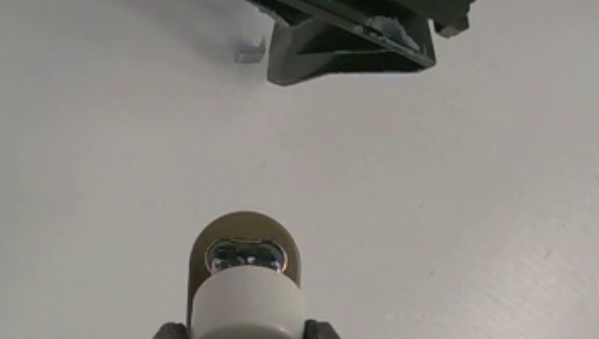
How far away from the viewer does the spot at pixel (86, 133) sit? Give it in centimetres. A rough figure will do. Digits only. 33
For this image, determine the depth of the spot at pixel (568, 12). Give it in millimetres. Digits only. 419
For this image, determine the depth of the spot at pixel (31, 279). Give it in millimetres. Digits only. 311
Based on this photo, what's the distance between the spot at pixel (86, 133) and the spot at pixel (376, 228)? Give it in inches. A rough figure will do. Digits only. 6
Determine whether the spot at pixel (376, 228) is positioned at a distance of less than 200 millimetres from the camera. no
